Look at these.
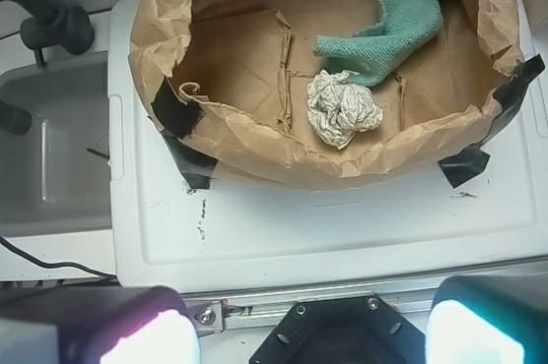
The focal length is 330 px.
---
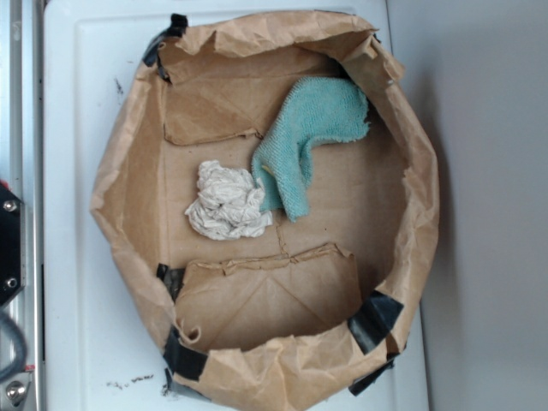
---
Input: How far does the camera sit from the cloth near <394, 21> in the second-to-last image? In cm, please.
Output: 28.0 centimetres
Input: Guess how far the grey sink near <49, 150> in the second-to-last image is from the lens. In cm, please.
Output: 36.6 centimetres
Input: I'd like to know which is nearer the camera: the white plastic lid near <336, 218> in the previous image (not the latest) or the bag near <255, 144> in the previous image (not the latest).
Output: the bag
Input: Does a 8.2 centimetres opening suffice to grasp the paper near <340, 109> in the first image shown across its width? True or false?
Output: true
